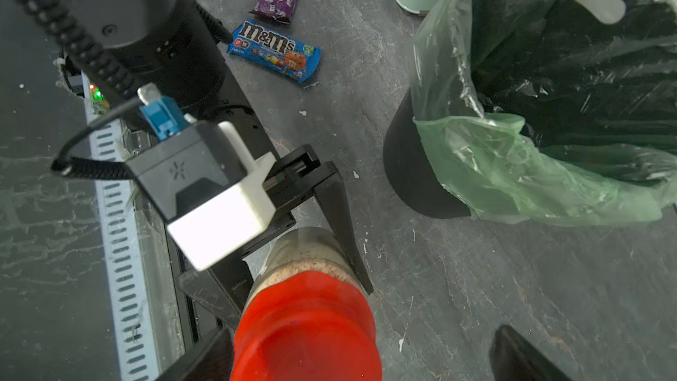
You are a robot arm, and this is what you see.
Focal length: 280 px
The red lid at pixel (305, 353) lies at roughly 11.6 cm from the camera.
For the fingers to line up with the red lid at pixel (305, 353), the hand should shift 2.4 cm left.
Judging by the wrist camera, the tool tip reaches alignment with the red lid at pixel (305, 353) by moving down.
